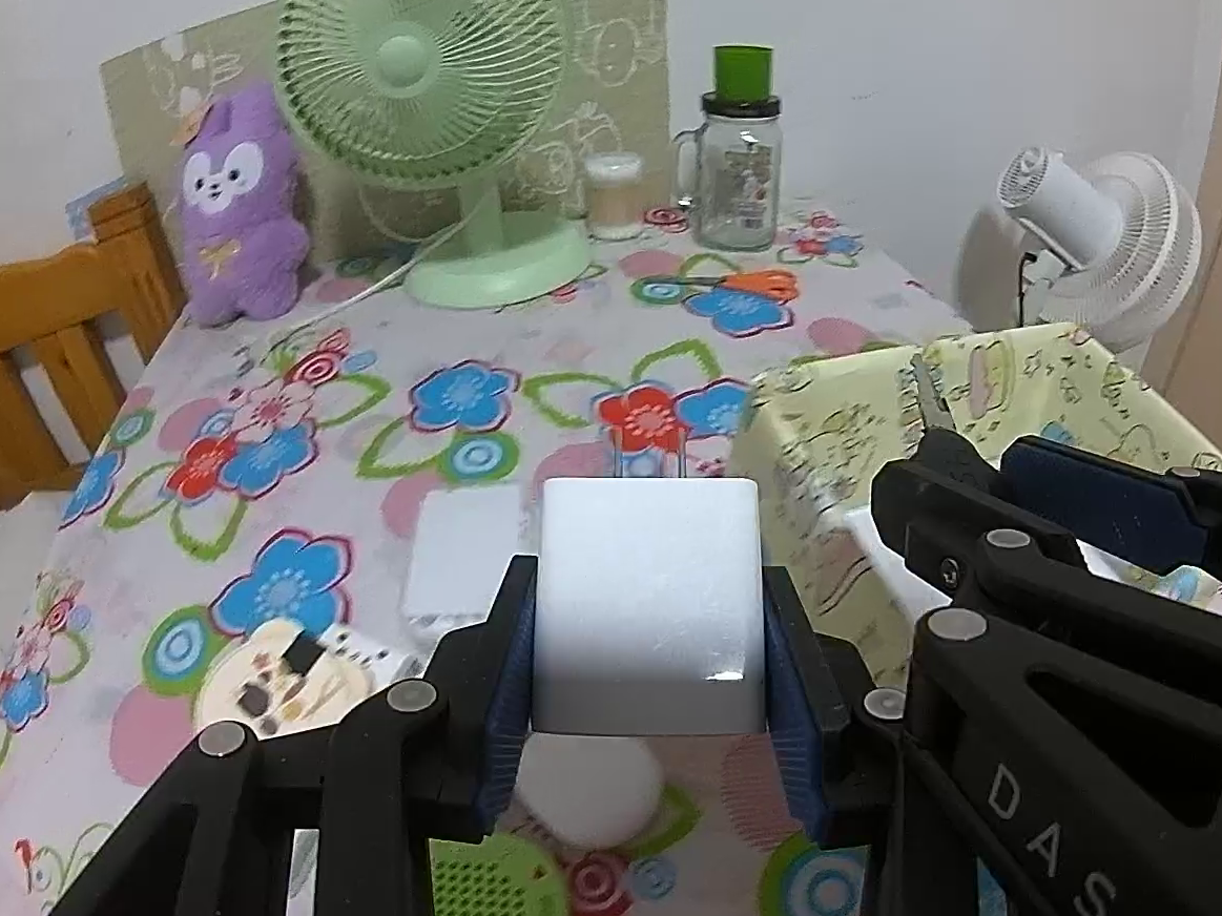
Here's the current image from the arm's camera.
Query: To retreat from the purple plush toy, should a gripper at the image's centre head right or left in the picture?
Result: Right
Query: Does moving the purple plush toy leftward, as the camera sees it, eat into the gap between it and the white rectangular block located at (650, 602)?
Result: No
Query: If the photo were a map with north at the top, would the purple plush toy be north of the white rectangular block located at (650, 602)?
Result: Yes
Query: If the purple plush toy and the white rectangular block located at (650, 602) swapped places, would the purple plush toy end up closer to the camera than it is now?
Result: Yes
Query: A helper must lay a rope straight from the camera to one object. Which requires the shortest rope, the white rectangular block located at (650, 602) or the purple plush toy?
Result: The white rectangular block
